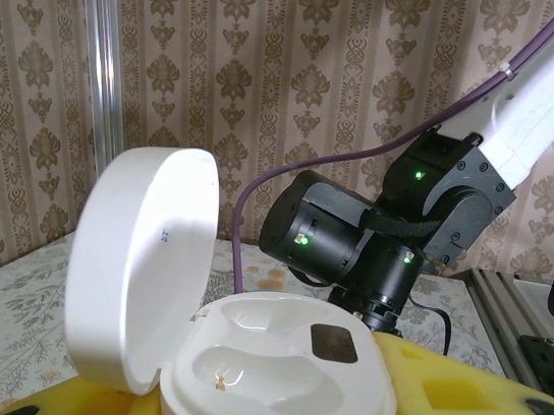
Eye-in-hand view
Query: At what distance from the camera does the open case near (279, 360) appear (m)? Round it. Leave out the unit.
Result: 0.07
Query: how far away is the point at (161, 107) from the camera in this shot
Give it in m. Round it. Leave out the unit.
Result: 0.77
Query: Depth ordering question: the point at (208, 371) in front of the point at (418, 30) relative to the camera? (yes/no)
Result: Yes.
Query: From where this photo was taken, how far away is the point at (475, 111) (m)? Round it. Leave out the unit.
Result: 0.29
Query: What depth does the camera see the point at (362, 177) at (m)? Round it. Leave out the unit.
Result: 0.72
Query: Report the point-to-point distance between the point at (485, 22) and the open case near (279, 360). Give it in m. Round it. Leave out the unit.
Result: 0.70
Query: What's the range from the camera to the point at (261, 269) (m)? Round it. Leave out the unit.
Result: 0.65
